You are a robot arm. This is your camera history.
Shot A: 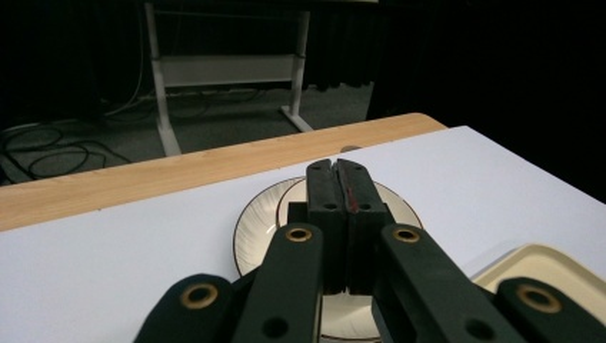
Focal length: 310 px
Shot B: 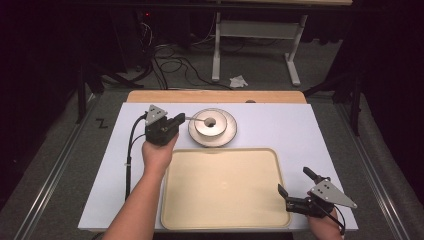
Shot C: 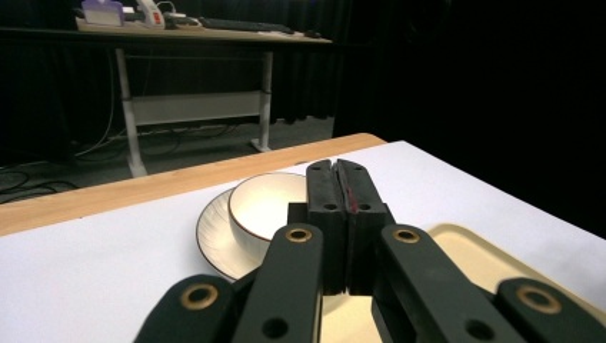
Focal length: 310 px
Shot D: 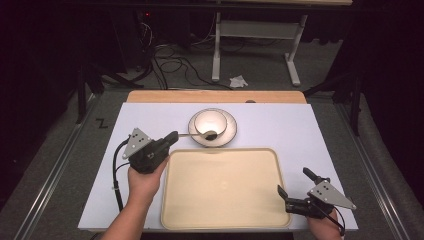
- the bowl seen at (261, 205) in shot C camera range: 34.2 cm.
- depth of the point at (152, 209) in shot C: 38.8 cm.
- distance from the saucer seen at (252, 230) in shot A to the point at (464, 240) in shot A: 23.2 cm.
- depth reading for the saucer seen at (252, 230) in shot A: 28.8 cm.
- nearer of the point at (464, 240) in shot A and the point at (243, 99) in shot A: The point at (464, 240) in shot A.
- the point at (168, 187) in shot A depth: 37.8 cm.
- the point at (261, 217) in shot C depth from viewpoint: 33.8 cm.
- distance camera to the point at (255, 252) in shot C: 27.8 cm.
